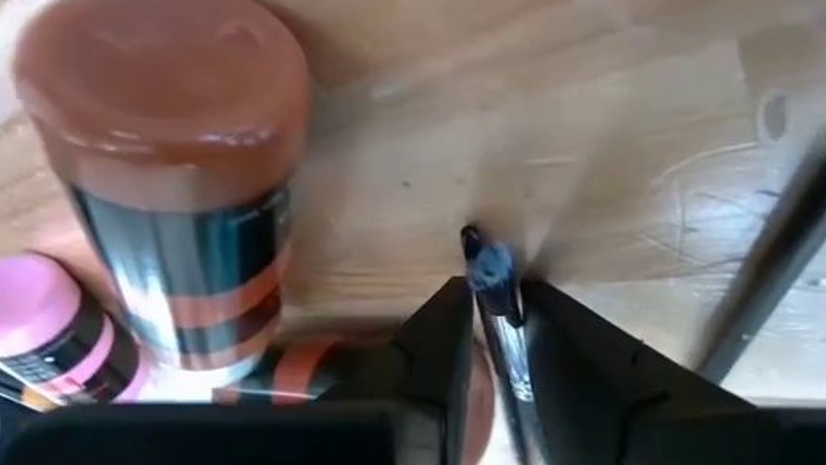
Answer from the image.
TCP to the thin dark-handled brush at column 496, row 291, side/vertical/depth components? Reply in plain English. To get to the thin dark-handled brush at column 496, row 291: 0.1 cm left, 0.4 cm up and 0.4 cm back.
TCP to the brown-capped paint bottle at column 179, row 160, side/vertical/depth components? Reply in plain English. To get to the brown-capped paint bottle at column 179, row 160: 4.2 cm left, 4.0 cm up and 3.8 cm back.
